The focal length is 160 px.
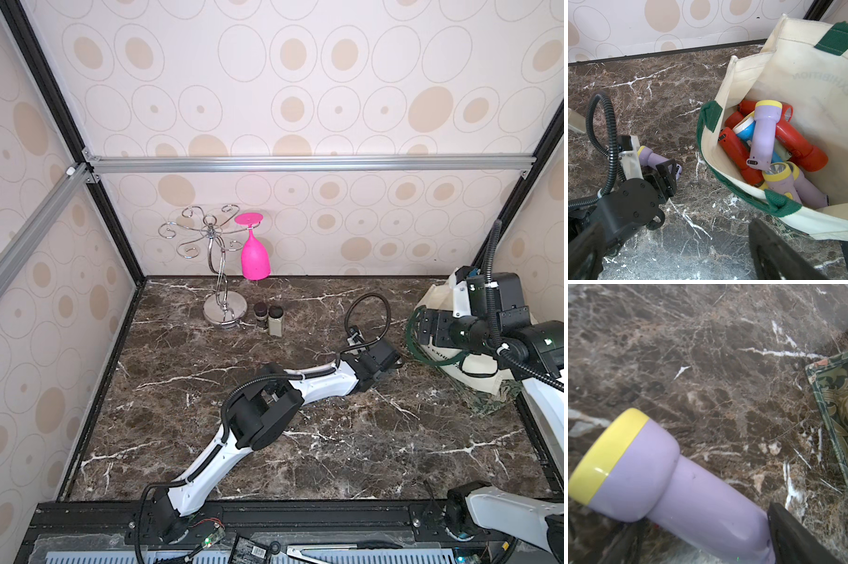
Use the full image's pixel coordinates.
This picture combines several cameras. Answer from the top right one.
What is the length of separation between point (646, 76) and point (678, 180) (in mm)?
333

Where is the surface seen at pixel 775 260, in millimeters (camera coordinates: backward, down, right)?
(-77, 50, 28)

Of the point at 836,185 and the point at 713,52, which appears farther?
the point at 713,52

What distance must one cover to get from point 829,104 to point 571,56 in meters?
0.775

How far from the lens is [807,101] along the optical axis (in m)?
0.353

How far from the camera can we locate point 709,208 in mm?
388

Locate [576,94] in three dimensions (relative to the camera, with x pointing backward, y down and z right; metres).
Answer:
(-0.454, -0.147, -0.447)

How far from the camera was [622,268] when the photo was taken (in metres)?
0.332

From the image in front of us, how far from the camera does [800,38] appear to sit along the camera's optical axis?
0.285 m

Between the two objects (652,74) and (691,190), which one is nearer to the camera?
(691,190)

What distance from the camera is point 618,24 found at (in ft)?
1.452

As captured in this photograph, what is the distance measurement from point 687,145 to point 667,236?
21.2 cm

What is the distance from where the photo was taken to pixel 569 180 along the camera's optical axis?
0.374 meters

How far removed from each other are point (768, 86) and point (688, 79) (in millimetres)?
230

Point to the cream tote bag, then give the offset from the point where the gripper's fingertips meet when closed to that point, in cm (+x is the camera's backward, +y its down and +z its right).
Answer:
[816,72], offset (-22.4, -16.0, 20.3)

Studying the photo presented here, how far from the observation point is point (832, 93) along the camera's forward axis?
0.313 m

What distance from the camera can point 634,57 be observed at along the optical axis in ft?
1.710

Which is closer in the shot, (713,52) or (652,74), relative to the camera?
(652,74)
